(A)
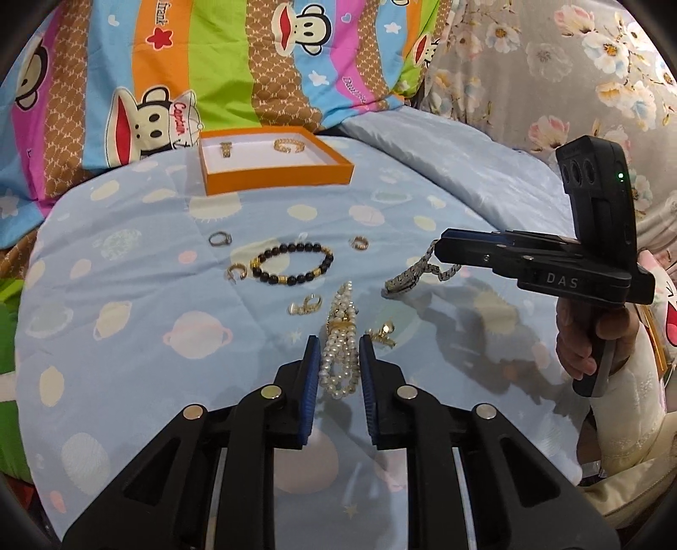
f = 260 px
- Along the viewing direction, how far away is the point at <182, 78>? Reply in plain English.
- Maybe 13.7 in.
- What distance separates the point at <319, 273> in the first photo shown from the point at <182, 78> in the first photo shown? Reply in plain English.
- Estimated: 20.3 in.
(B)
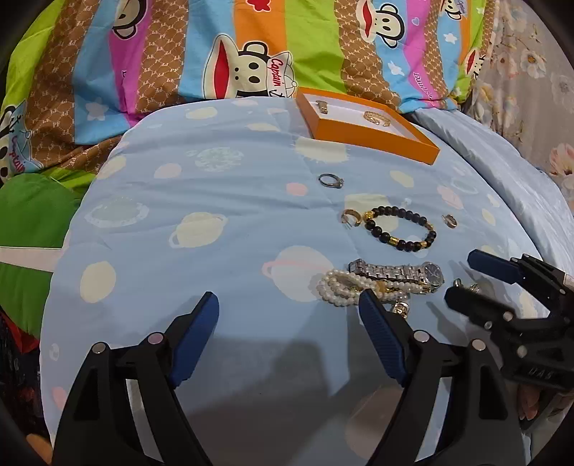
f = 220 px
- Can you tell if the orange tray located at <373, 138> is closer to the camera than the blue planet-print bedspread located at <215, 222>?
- nope
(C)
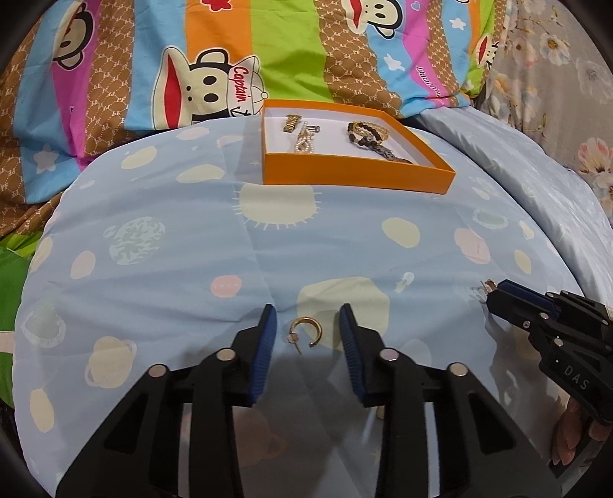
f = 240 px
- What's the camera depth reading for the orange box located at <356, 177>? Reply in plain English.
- 8.0 in from the camera.
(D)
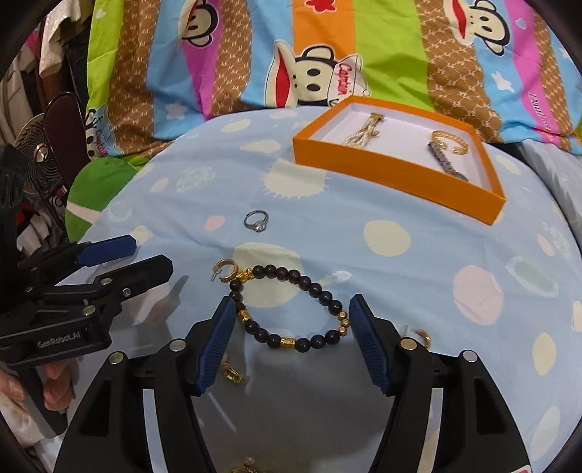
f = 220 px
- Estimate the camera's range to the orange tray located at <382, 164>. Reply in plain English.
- 6.7 in from the camera.
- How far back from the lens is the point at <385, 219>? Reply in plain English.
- The camera is 6.4 in from the point at <385, 219>.
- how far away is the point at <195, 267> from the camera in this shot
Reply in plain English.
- Looks like 6.2 in.
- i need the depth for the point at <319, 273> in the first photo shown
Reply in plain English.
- Around 9.1 in.
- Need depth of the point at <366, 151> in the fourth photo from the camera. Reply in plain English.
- 6.8 in or so.
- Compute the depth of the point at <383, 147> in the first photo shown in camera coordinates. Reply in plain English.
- Looks like 20.4 in.
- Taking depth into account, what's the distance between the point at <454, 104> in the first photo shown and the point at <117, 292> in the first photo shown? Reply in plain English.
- Looks like 56.1 in.
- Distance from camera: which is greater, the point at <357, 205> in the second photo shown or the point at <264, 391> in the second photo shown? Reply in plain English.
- the point at <357, 205> in the second photo shown
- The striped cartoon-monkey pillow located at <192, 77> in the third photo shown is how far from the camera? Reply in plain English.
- Its depth is about 11.0 in.
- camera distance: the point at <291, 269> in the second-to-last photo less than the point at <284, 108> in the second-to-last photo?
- yep
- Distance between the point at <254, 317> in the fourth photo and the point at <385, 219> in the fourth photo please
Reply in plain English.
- Straight line: 4.6 in.
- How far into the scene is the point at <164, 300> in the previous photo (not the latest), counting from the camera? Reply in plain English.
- The camera is 4.8 in from the point at <164, 300> in the previous photo (not the latest).
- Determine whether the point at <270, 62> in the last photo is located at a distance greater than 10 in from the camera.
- yep
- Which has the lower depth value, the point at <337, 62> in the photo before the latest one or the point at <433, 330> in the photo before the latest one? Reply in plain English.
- Looks like the point at <433, 330> in the photo before the latest one.
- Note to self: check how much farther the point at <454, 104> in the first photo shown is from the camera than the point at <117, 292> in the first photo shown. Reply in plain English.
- It's 32.9 in deeper.
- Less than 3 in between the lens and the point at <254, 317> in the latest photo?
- nope
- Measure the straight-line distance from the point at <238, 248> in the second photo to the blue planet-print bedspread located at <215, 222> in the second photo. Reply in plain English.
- Approximately 1.2 in.
